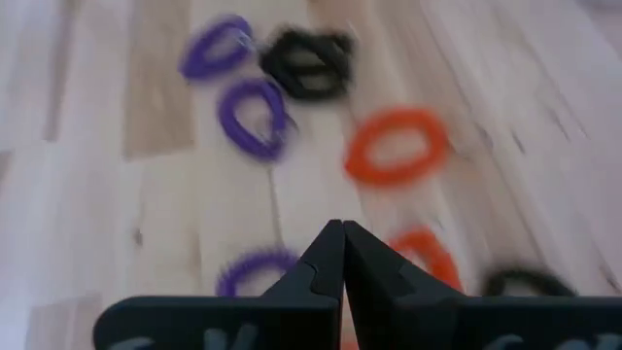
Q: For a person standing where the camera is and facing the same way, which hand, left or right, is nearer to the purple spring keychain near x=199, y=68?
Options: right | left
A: left
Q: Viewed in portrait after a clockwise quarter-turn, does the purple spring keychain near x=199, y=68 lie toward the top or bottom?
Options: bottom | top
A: top
